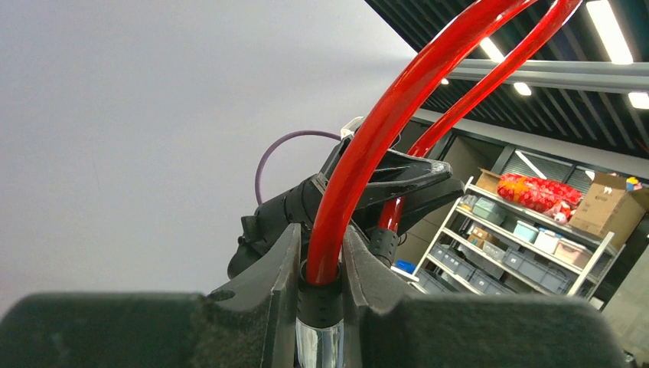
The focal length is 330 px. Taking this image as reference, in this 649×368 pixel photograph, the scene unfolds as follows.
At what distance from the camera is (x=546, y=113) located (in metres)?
3.788

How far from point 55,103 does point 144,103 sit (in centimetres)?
12.0

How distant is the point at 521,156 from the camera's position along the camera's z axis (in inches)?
185.10

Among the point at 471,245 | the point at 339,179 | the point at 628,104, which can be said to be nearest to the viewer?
the point at 339,179

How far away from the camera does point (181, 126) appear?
580mm

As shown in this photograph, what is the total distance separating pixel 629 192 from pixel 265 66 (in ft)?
14.127

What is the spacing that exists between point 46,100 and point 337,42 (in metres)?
0.496

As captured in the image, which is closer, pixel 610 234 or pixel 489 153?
pixel 610 234

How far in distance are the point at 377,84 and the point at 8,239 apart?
731 millimetres

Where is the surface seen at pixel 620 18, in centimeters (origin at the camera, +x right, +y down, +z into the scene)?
(185.2, -106.1, 205.6)

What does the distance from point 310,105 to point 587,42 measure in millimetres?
2871

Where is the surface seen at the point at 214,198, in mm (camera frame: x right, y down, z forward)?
(-222, 23, 655)

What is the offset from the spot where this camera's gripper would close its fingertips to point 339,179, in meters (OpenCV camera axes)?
(0.007, -0.021, -0.034)

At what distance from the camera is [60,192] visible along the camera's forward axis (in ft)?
1.771

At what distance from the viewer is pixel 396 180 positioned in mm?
240

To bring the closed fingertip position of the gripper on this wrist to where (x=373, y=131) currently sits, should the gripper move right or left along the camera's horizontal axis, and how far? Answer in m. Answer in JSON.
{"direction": "right", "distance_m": 0.018}

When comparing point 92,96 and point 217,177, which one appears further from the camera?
point 217,177

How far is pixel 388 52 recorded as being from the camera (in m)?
0.707

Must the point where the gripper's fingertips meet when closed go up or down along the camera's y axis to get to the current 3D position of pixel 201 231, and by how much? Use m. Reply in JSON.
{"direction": "down", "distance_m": 0.071}

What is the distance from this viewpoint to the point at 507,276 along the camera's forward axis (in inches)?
162.46

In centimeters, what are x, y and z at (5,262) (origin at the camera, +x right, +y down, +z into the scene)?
(-53.2, 12.4, 54.1)

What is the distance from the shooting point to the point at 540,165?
4.497 meters

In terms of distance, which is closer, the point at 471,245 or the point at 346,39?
the point at 346,39

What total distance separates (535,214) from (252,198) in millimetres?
4224

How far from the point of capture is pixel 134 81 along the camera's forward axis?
525mm

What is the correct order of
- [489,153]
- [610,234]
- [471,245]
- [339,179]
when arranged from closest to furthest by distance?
1. [339,179]
2. [610,234]
3. [471,245]
4. [489,153]

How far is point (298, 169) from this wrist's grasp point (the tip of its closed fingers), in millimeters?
582
